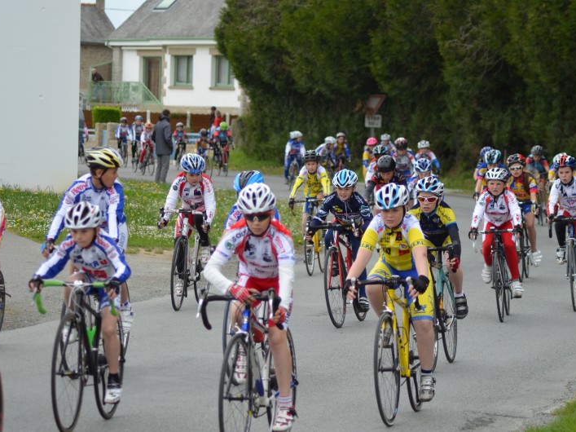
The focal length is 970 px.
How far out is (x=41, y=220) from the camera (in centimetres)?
1796

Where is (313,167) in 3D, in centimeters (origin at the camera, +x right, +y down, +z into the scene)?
(42, -81, 1615)

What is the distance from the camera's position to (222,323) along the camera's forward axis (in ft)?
37.5

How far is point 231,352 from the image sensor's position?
634 centimetres

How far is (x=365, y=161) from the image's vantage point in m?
26.1

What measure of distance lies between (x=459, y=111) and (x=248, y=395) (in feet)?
97.7

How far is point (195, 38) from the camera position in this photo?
5864 centimetres

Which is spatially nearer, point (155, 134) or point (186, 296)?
point (186, 296)

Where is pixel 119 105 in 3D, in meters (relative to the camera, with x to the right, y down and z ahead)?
(-10.76, -7.04, 62.04)

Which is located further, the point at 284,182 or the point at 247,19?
the point at 247,19

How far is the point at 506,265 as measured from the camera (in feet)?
39.4

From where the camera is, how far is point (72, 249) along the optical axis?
7.47 m

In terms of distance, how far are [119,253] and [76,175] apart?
52.8 feet

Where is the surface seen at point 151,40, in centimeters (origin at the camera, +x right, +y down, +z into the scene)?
(-850, -1097, 6076)

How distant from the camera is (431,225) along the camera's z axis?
1033 centimetres

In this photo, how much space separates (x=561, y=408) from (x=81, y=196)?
4.85 meters

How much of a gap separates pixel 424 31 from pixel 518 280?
2446cm

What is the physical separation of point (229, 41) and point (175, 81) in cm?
1694

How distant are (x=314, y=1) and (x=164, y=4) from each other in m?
26.8

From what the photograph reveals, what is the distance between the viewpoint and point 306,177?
1623 cm

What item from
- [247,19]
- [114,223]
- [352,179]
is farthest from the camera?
[247,19]

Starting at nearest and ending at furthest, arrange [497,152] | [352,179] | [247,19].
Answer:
[352,179] → [497,152] → [247,19]

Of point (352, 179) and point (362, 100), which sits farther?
point (362, 100)
